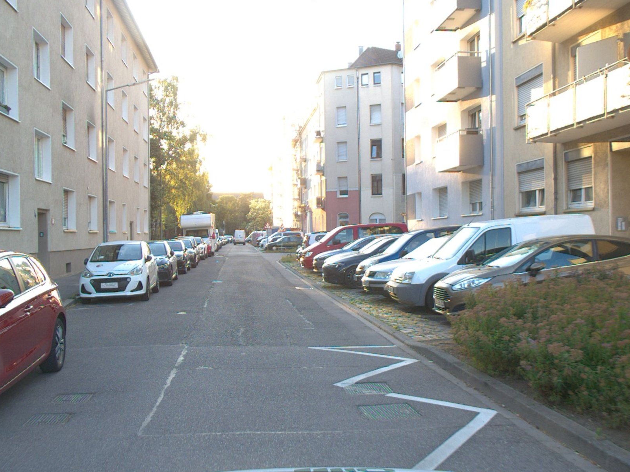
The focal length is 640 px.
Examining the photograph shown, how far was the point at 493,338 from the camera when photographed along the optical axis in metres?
6.83

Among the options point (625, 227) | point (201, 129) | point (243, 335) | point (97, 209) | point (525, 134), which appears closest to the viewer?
point (243, 335)

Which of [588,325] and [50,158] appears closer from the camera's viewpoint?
[588,325]

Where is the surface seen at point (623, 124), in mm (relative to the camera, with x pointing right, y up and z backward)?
(7457, 2572, -15393)

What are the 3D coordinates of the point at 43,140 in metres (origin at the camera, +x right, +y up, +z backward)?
(-9.44, 3.16, -22.06)

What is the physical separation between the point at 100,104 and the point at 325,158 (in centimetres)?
3833

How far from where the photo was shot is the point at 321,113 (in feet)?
227

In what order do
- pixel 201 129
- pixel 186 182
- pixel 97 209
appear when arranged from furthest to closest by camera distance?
pixel 201 129 → pixel 186 182 → pixel 97 209

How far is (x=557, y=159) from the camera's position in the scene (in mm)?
19228

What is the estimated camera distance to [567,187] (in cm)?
1848

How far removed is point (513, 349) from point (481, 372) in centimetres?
54

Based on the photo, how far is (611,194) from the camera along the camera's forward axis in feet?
53.4

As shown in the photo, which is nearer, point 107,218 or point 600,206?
point 600,206

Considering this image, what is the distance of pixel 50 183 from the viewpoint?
21768 millimetres

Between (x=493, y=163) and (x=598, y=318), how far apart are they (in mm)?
17559

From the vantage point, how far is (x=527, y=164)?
20965 millimetres

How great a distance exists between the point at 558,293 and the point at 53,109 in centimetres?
1973

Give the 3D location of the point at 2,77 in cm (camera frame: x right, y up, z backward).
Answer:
(-911, 441, -1846)

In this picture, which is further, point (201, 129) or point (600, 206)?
point (201, 129)

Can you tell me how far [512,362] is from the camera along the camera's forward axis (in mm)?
6871

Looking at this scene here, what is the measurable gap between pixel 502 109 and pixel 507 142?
48.3 inches

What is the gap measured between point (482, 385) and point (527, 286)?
2.55 m

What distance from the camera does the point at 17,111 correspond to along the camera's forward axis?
1891 cm
